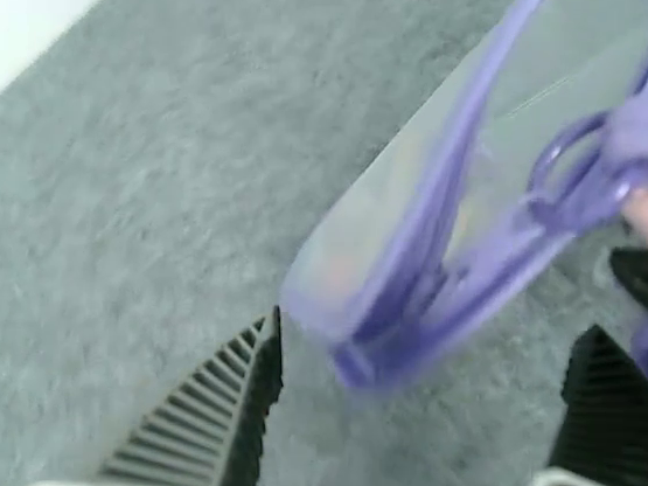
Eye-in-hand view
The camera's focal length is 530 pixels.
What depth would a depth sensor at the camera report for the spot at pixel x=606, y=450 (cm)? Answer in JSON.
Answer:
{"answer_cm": 8.1}
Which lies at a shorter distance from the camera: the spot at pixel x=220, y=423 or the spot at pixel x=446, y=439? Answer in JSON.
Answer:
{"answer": "spot at pixel x=220, y=423"}
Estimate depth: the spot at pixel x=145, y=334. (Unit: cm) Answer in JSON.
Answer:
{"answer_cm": 31.8}
